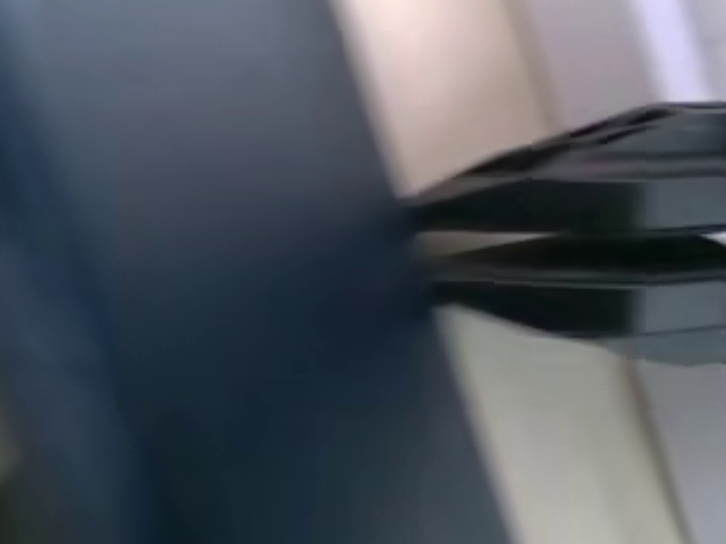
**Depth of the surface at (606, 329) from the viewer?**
about 127 mm

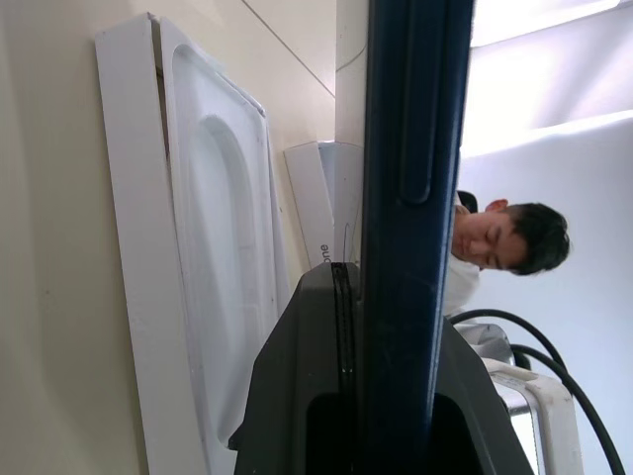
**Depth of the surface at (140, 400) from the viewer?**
about 107 mm

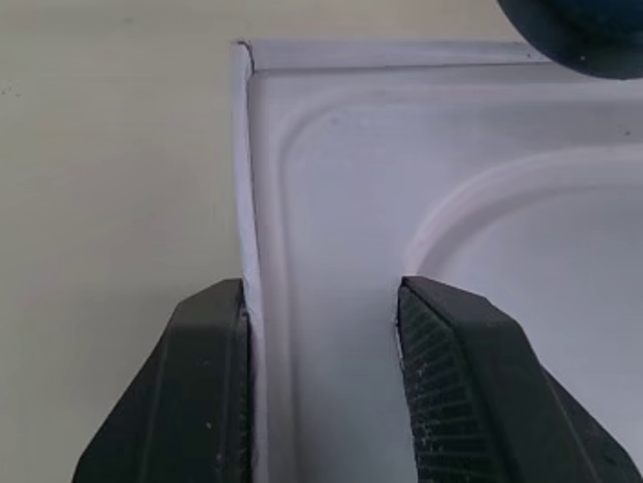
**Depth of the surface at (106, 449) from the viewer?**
about 63 mm

